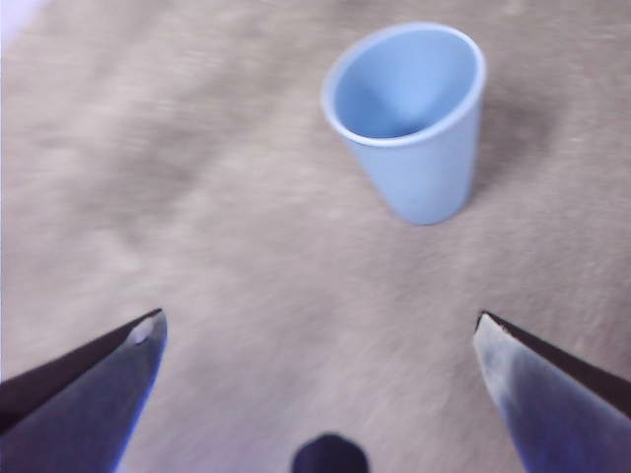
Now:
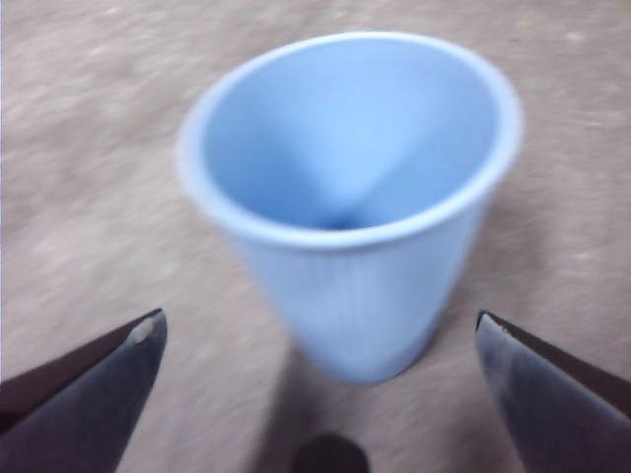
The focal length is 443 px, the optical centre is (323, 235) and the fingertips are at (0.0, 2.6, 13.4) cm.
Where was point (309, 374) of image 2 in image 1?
[394, 221]
